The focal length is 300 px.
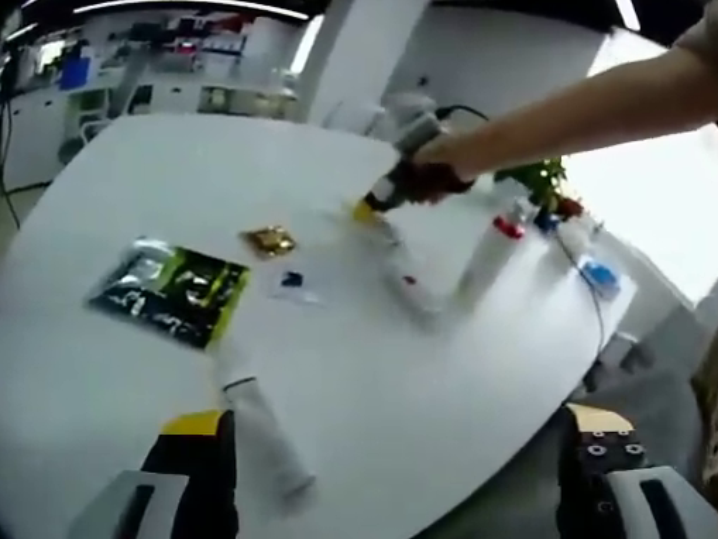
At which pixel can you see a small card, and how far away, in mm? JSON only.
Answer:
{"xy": [295, 281], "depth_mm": 333}

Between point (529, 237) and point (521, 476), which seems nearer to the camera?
point (521, 476)

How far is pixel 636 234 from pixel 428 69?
2720mm

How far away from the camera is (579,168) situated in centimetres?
180.2

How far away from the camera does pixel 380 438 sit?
0.694 feet

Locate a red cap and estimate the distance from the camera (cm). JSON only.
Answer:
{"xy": [507, 226], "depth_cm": 34.2}

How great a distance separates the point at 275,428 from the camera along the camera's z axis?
0.555 feet

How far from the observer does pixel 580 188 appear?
5.972 feet

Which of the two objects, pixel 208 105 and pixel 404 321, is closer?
pixel 404 321

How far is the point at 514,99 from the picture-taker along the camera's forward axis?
213.9 cm

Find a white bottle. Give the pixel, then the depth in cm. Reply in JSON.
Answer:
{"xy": [409, 285], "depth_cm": 35.0}

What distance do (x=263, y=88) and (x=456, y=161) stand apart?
247.1 centimetres

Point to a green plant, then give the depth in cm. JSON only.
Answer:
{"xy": [536, 178], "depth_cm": 89.4}

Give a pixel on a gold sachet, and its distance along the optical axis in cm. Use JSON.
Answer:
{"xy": [270, 239], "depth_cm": 38.4}

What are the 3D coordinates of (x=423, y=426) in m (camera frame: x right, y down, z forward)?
(0.055, 0.137, 0.231)

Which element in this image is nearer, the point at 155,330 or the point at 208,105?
the point at 155,330

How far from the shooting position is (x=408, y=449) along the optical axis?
208 mm

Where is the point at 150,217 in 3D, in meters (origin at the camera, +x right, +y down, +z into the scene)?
(-0.291, -0.074, 0.335)

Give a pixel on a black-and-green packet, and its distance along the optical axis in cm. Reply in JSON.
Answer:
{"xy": [172, 292], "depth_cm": 25.5}

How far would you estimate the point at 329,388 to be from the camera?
238 millimetres

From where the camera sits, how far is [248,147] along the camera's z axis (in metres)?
0.666

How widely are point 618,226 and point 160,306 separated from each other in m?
2.544

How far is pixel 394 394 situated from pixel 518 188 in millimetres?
978
